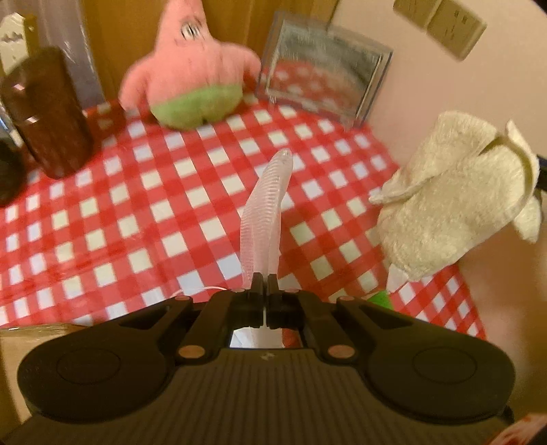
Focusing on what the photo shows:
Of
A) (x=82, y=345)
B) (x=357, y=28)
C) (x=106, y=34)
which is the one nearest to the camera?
(x=82, y=345)

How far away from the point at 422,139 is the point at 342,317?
442 mm

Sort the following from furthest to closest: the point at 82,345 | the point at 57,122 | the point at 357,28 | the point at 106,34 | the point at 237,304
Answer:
the point at 357,28 → the point at 106,34 → the point at 57,122 → the point at 237,304 → the point at 82,345

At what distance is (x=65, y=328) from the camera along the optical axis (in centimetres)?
21.7

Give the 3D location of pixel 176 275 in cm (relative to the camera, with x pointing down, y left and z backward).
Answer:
(7.3, 11.2, -29.8)

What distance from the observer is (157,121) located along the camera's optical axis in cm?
38.8

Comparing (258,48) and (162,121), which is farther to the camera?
(258,48)

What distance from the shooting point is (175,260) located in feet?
1.00

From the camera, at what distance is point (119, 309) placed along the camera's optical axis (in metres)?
0.27

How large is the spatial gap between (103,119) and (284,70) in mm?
344

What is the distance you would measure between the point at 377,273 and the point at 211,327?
1.093 ft

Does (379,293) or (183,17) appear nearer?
(379,293)

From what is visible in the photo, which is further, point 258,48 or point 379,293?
point 258,48

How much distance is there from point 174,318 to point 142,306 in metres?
0.24

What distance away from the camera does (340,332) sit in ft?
0.22

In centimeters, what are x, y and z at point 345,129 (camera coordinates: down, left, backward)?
(-17.0, -15.4, -46.5)

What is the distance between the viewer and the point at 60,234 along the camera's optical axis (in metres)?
0.28

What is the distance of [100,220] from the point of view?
305 mm

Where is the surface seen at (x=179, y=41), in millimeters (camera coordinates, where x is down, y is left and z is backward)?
(-255, 128, -292)

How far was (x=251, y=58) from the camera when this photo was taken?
376mm

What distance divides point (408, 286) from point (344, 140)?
28.2 centimetres

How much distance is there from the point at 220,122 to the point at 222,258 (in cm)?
23.4

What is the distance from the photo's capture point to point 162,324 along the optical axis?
73 millimetres
